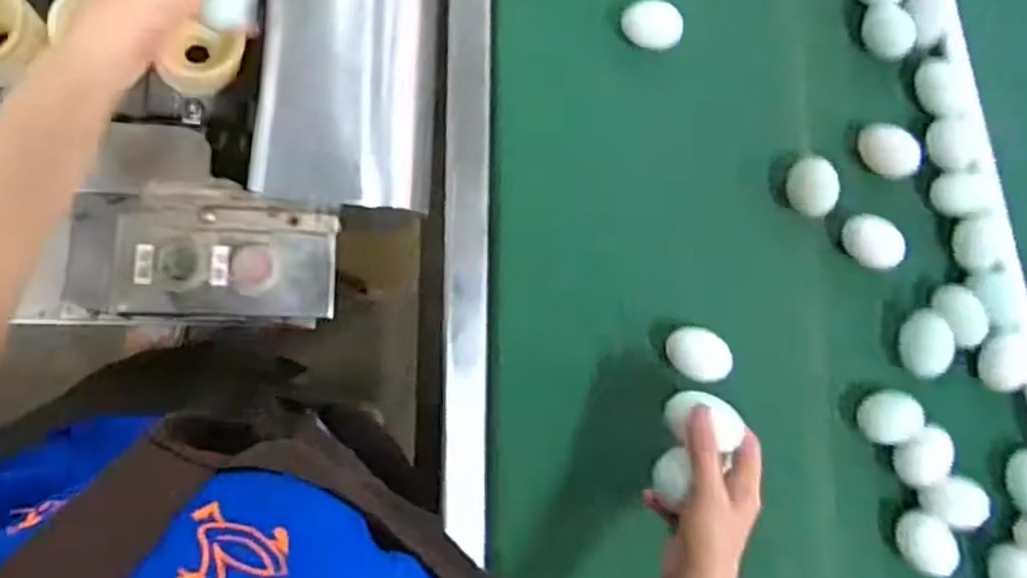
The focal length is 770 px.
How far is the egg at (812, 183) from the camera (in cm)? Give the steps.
Edges: (811, 155), (811, 219)
Real size ≈ 6.0 cm
Apparent size = 219 - 155 = 64 px
Distance from the camera = focal length · real size / apparent size = 770 · 6.0 / 64 = 72.2 cm
